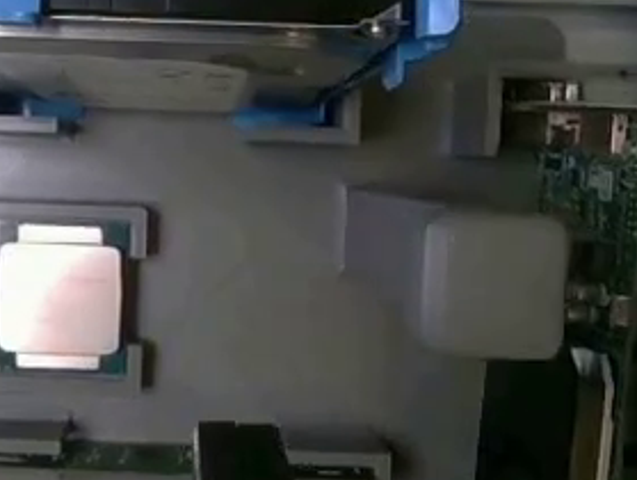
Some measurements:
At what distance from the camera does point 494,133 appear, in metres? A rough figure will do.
0.29m
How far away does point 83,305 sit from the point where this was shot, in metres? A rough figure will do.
0.30m
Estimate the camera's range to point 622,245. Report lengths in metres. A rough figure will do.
0.26m
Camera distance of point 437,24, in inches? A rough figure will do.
6in
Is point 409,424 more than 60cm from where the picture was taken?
No
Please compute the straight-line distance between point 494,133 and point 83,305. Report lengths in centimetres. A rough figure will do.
14cm
